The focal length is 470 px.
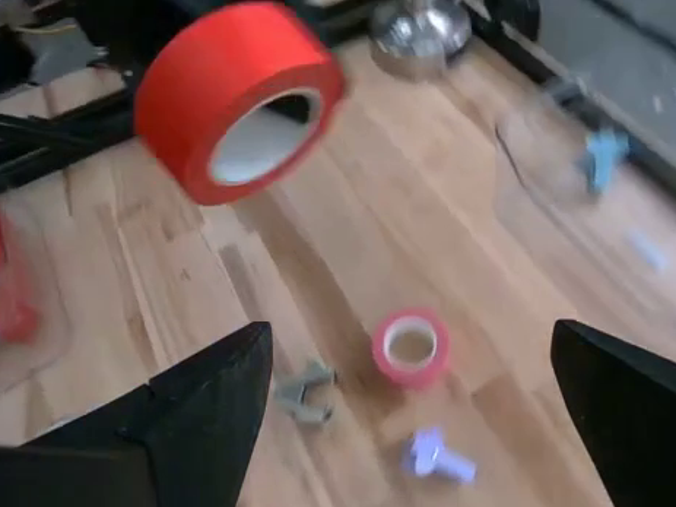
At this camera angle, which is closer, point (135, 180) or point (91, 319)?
point (91, 319)

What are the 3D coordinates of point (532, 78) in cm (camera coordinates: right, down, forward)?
(23.7, -21.3, 55.7)

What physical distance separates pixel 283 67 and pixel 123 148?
1.791ft

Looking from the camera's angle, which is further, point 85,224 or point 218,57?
point 85,224

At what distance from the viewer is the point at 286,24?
0.139m

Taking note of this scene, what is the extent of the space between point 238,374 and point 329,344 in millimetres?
339

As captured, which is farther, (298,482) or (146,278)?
(146,278)

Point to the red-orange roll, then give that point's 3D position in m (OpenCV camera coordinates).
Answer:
(235, 101), at (-0.027, -0.040, 0.127)

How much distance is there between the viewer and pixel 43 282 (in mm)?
510

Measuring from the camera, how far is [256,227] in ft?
1.656

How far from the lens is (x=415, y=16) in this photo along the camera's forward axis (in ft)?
1.885

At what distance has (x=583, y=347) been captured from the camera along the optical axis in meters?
0.089

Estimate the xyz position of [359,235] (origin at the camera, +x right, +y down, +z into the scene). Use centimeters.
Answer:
(2.3, -1.8, 47.7)

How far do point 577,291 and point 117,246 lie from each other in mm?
465

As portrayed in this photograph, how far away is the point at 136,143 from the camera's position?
60.9 centimetres

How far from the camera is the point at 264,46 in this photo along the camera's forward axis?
0.131 meters

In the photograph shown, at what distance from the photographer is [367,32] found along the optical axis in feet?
2.163

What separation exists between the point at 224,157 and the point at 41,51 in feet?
0.253
